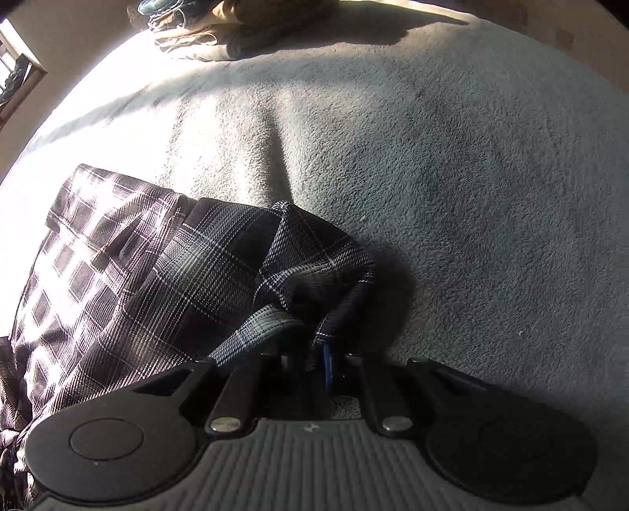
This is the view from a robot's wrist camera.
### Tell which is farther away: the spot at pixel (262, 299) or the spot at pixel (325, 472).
the spot at pixel (262, 299)

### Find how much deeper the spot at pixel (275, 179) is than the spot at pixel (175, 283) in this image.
61 mm

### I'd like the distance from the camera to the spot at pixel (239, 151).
203 mm

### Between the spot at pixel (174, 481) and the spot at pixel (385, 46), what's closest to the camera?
the spot at pixel (174, 481)

